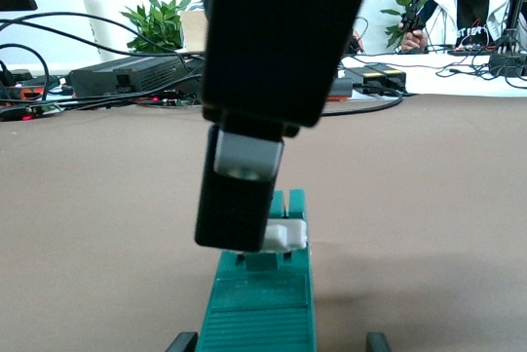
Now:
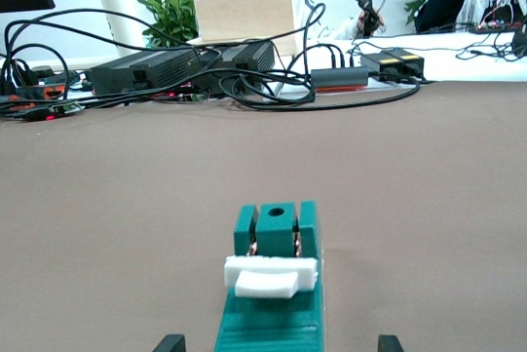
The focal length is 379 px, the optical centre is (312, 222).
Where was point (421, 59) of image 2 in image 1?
[403, 74]
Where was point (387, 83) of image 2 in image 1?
[370, 95]
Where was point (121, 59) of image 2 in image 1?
[104, 64]
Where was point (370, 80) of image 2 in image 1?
[354, 92]
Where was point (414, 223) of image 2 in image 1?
[400, 220]
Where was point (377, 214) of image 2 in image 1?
[364, 211]
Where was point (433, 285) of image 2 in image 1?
[422, 276]
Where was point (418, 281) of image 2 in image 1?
[406, 272]
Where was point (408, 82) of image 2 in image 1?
[391, 94]
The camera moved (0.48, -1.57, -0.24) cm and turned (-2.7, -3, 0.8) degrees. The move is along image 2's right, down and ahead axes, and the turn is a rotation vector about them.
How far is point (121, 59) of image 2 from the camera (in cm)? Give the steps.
In image 1: (104, 64)
Lens distortion: small
With the camera's turn undone = (104, 64) rotated by (2.7, 3, -0.8) degrees = (123, 50)
Disparity in y = 50 - 59 = -9 px, too small to triangulate
Depth by eye ≈ 70.4 cm
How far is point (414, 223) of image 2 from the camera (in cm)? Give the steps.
In image 1: (400, 220)
Lens distortion: small
With the camera's turn undone = (400, 220) rotated by (2.7, 3, -0.8) degrees = (421, 201)
Disparity in y = 201 - 223 = -22 px
Pixels from centre = 201 - 222 = -21 px
Depth = (focal length × move down - pixels from centre × move ahead) / disparity = (379 × (-1.57) - (-21) × (-0.24)) / (-22) = (-595.03 - 5.04) / (-22) = -600.07 / (-22) = 27.3 cm
